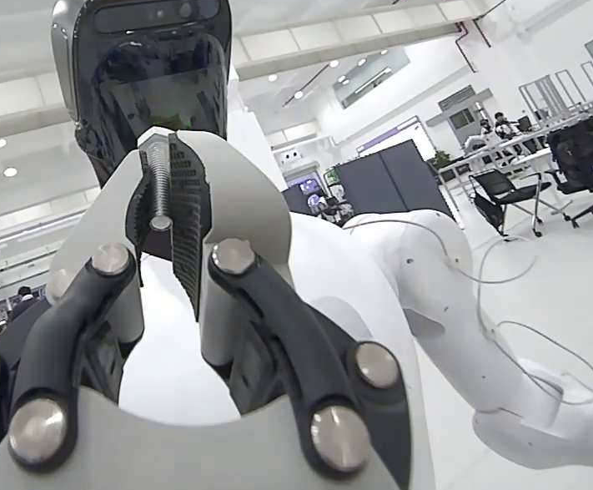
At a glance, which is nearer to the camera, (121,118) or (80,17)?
(80,17)

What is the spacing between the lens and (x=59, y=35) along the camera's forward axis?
0.928ft

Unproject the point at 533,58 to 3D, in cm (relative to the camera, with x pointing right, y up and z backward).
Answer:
(312.1, 243.5, -561.0)

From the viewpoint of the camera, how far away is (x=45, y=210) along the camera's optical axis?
502.1 cm

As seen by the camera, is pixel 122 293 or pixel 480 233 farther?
pixel 480 233

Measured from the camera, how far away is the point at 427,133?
602.4cm

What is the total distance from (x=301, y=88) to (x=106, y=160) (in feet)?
20.612

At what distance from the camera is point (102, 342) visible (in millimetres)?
79

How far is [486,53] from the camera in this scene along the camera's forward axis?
20.057 ft

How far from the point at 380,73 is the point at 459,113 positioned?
1275 millimetres

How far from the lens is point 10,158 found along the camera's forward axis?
4.454 m

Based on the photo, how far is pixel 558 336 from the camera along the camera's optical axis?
245.1 centimetres

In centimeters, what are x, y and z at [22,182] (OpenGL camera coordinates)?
(-384.5, 77.3, -490.6)

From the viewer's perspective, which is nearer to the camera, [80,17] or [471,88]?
[80,17]

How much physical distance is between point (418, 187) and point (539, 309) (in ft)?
4.914

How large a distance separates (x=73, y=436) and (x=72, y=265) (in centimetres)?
3.7

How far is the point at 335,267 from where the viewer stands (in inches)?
14.06
